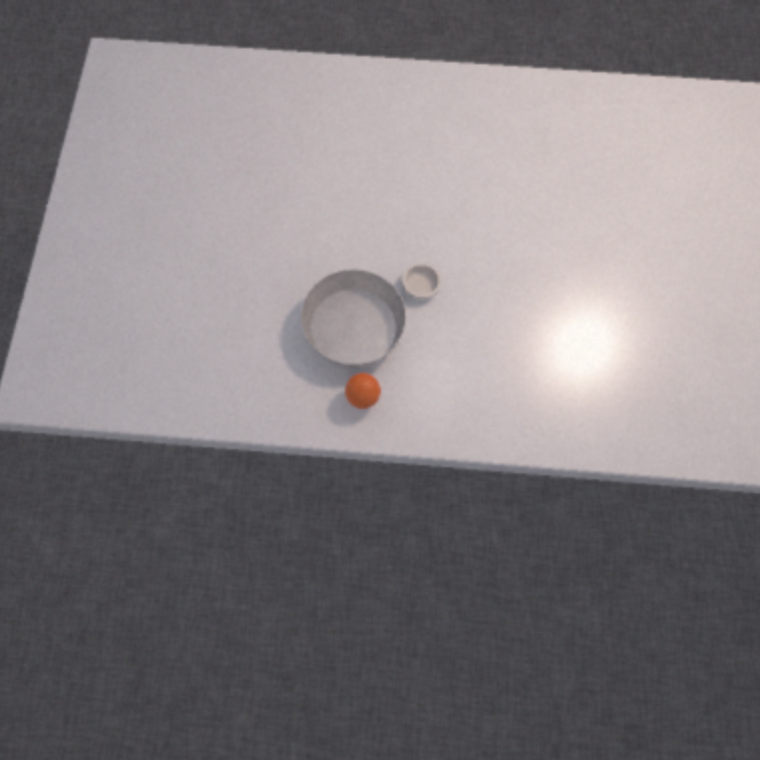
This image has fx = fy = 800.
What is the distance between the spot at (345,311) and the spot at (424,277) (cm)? 11.2
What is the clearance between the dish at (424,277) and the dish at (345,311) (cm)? 1.8
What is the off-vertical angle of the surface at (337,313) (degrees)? 90
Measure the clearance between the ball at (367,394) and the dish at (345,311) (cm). 1.0
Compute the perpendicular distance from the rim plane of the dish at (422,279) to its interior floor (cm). 1.4
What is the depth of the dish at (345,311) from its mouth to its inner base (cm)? 3.2
